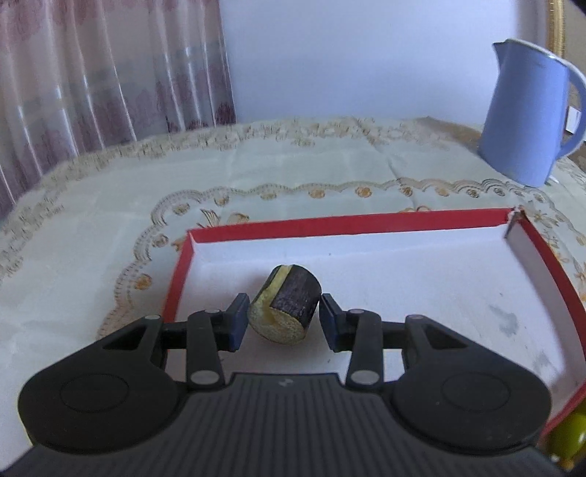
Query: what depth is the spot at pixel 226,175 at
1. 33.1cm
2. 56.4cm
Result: 1
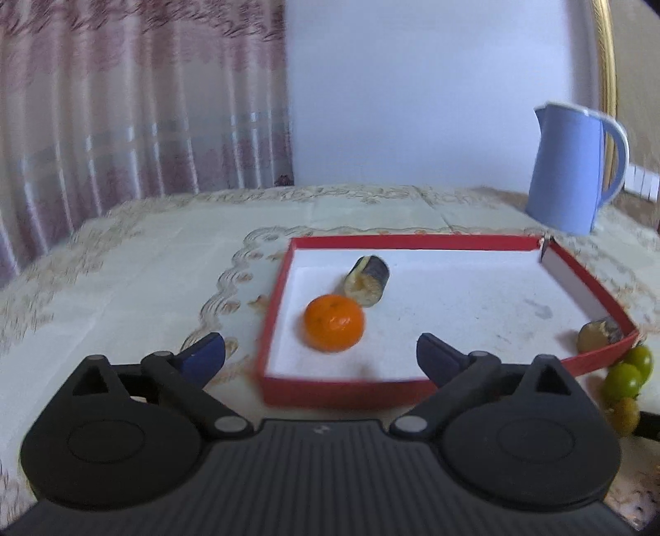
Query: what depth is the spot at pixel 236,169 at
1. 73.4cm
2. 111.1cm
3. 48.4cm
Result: 2
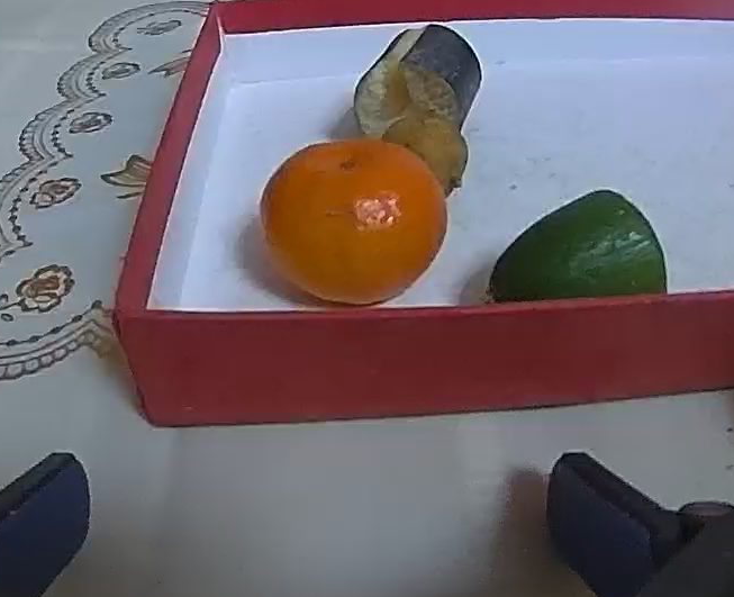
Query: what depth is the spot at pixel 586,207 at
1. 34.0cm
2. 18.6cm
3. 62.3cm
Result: 2
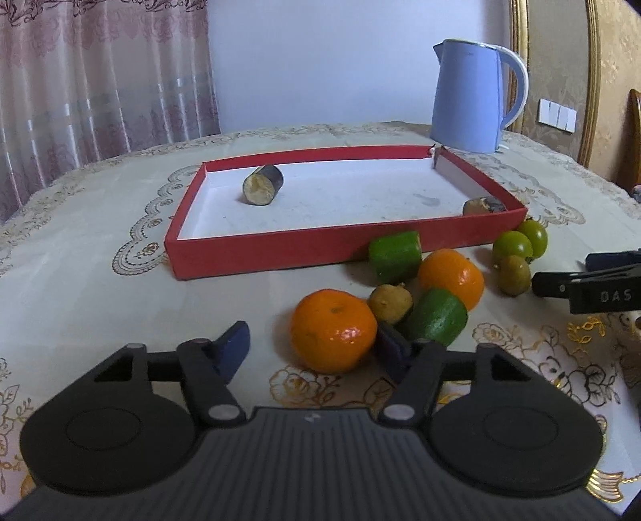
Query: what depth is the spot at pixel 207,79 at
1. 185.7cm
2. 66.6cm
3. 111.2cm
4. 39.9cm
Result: 3
